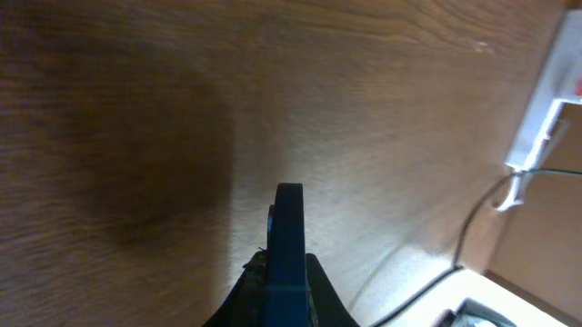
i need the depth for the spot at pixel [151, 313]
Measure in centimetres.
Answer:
Roughly 10.1 cm from the viewpoint.
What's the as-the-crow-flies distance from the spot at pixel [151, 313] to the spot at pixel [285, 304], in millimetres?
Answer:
Best guess: 64 mm.
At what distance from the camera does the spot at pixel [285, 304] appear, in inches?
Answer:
2.5 in.
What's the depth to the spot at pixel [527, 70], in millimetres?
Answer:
323 mm.
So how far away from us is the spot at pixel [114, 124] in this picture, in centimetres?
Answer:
Roughly 7.4 cm from the viewpoint.
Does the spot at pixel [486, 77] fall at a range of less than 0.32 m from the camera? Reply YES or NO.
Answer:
YES
